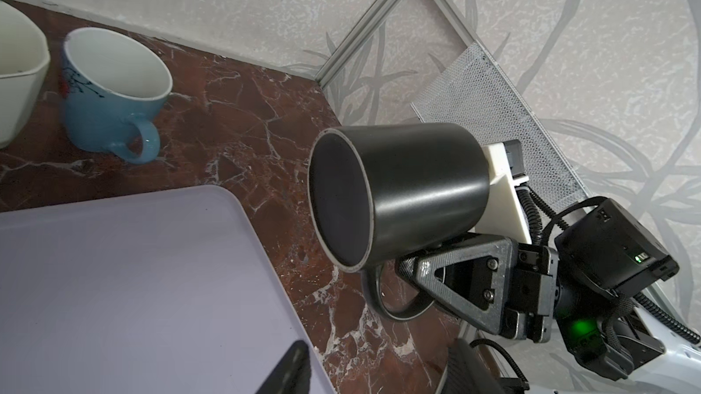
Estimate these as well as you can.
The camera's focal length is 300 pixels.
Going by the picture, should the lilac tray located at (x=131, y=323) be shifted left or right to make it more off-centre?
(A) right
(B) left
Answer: (B)
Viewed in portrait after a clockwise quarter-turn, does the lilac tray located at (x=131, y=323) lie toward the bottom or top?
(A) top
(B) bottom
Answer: (A)
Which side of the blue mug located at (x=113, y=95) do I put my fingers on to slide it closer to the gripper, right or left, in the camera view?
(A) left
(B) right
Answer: (A)
